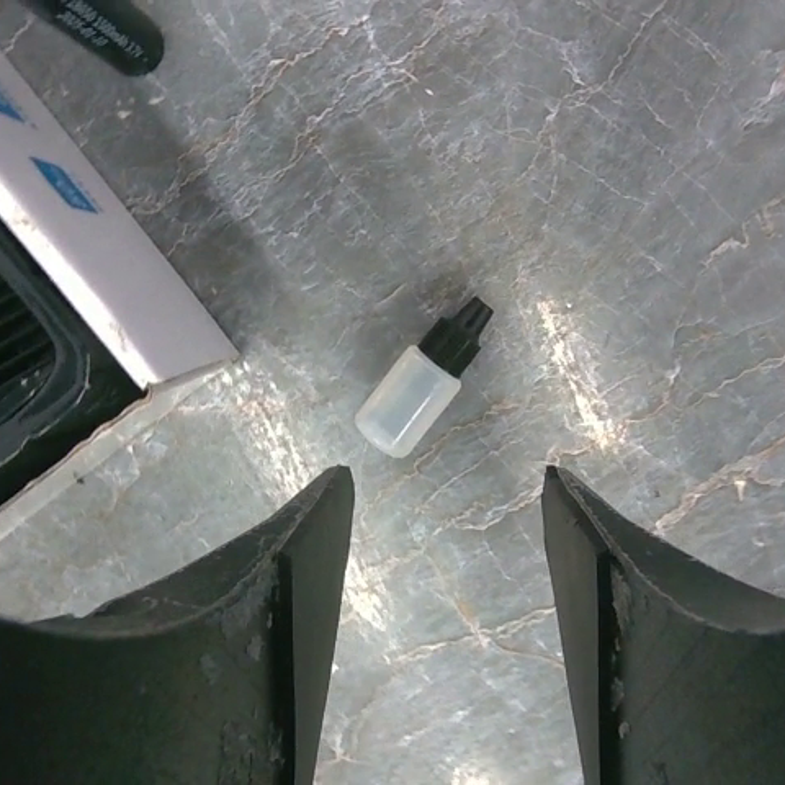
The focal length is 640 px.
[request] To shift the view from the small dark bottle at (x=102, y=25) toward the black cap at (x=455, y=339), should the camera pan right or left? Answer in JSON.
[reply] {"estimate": "right"}
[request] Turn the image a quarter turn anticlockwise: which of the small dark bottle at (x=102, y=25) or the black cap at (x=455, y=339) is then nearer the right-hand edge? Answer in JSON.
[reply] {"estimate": "the black cap"}
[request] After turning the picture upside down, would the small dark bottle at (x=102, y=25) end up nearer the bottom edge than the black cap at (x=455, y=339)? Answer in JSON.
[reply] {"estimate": "yes"}
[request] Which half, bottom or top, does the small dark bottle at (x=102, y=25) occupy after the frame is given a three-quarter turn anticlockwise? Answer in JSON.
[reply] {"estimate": "top"}
